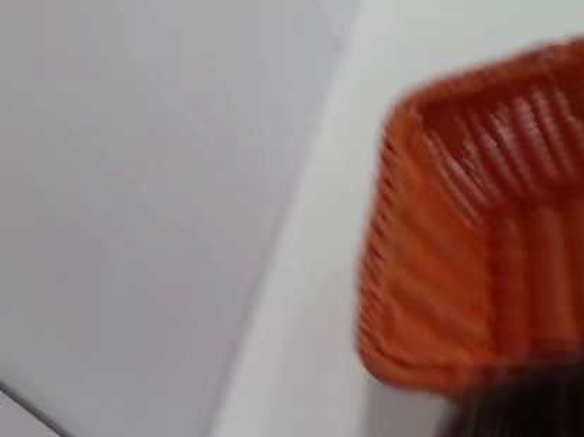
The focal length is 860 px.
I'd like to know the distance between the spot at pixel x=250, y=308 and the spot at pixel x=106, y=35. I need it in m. Estimated: 0.223 m.
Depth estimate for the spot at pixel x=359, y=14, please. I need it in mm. I'd say 837 mm.
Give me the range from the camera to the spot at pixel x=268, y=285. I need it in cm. Roughly 65.6 cm from the viewpoint.
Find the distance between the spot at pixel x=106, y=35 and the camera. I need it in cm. Roughly 51.9 cm from the viewpoint.
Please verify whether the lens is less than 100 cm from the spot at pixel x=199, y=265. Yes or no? yes
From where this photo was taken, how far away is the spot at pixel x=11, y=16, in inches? I'd say 18.0 in.
